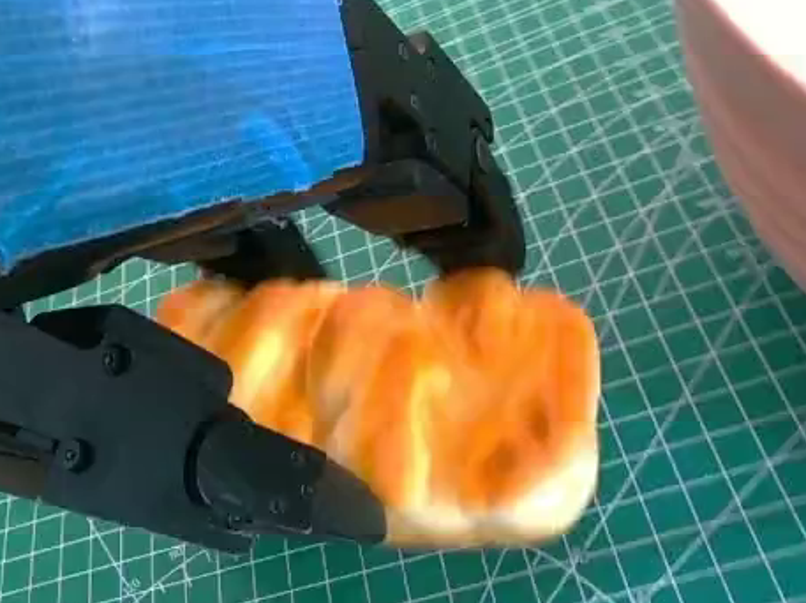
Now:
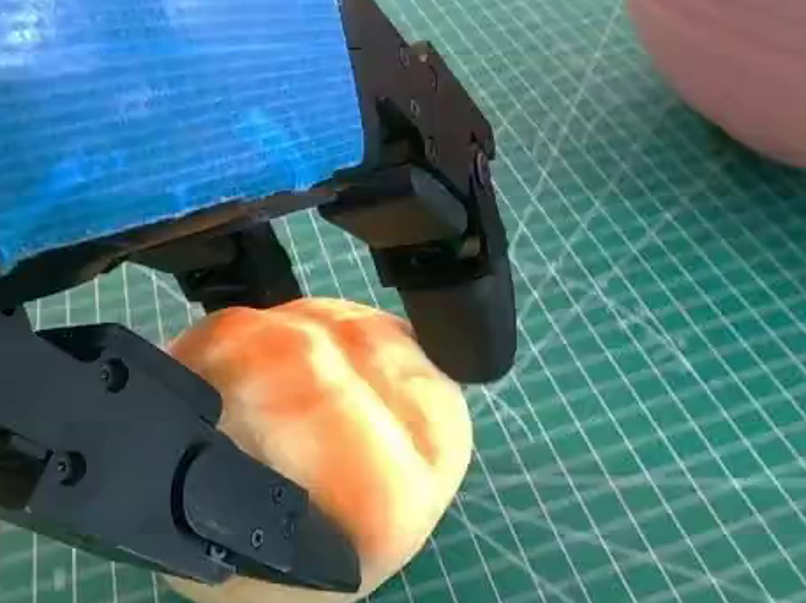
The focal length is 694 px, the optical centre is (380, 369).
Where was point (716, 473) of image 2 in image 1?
out of view
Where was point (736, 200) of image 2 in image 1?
out of view
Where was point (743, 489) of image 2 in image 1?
out of view
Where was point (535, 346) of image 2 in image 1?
out of view
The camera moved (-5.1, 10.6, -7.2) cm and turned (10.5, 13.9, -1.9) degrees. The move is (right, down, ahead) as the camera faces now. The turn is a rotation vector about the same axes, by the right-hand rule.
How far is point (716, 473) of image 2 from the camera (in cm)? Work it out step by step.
Same point in image 1: out of view, so can't triangulate
Depth ≈ 17.6 cm
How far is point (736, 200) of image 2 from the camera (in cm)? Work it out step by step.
Same point in image 1: out of view, so can't triangulate
Depth ≈ 24.1 cm
